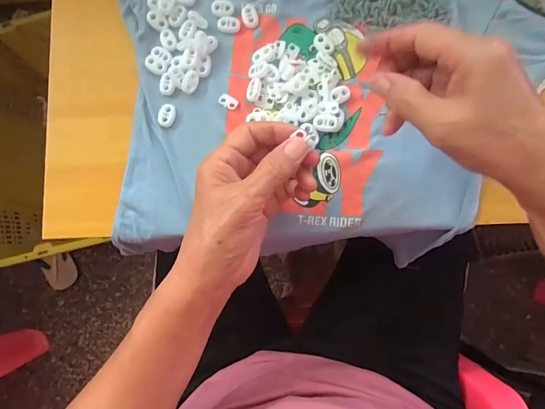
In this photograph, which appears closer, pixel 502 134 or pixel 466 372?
pixel 502 134

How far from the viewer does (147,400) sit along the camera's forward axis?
0.779ft

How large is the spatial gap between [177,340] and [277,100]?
8.95 inches

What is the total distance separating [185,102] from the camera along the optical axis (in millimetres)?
330

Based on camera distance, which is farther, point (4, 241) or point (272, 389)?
point (4, 241)

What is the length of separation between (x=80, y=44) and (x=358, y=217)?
0.344 metres

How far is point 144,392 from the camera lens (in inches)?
9.25

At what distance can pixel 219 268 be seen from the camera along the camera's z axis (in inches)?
9.21

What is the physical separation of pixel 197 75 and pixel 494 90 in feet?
0.784

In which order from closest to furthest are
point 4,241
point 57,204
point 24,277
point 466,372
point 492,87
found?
point 492,87, point 57,204, point 466,372, point 4,241, point 24,277

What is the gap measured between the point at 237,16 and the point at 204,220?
223mm

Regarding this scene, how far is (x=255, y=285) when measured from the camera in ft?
1.668

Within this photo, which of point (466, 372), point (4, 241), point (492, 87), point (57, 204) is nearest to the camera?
point (492, 87)

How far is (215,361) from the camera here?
0.465 m

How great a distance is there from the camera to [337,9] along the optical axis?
344 millimetres

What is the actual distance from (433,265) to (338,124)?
0.241 m

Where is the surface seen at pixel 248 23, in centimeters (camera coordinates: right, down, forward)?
(-2.5, -17.8, 33.8)

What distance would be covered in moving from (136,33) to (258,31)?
0.120 m

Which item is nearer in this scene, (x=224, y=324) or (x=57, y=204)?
(x=57, y=204)

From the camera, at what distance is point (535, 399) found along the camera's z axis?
21.23 inches

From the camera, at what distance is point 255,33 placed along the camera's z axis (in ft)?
1.115

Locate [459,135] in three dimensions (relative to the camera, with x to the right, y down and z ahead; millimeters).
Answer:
(116, -43, 227)

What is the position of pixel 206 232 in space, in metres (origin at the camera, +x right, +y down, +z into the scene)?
(-0.045, 0.019, 0.229)
